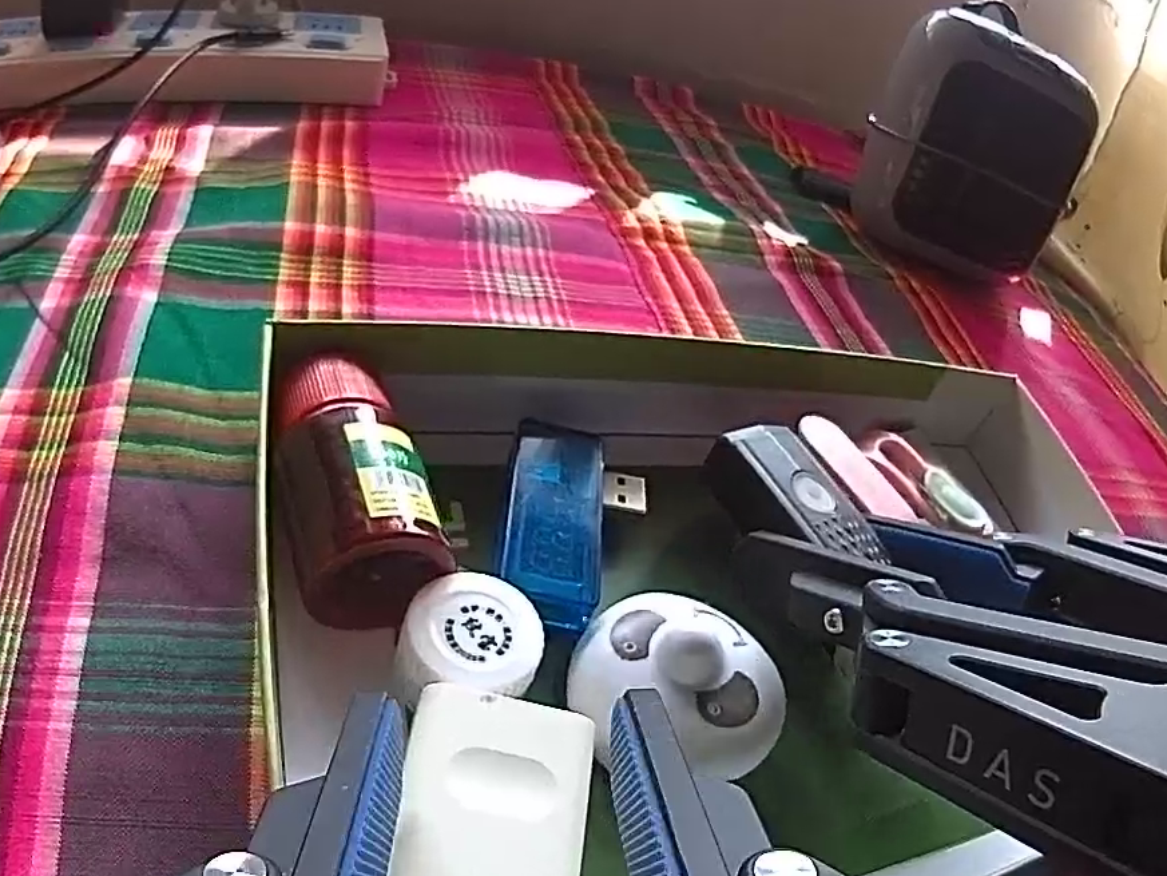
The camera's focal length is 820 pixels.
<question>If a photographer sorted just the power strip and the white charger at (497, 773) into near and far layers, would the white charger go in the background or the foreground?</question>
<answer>the foreground</answer>
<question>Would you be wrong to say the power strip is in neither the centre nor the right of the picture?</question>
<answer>no</answer>
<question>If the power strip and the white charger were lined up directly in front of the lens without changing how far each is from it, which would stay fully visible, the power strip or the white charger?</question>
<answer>the white charger</answer>
